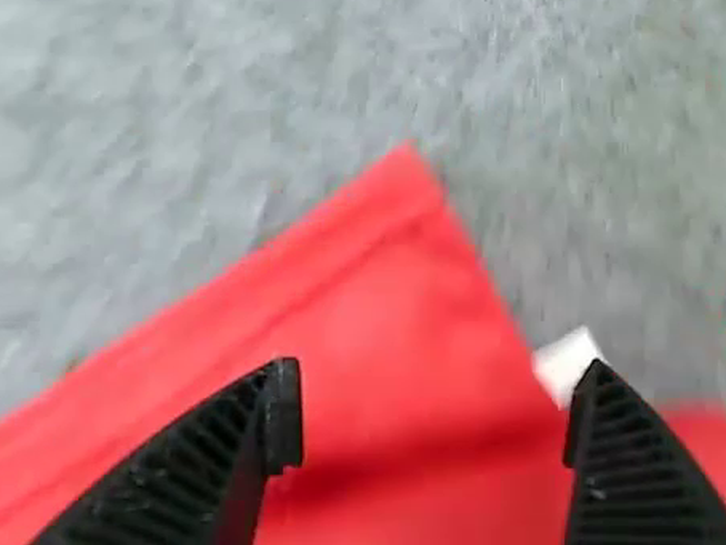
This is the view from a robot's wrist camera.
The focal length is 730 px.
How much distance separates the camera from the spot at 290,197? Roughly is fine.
about 18 cm
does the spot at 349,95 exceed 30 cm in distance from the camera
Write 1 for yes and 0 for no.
0
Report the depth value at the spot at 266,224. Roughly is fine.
about 18 cm
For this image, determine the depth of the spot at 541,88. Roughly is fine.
about 18 cm
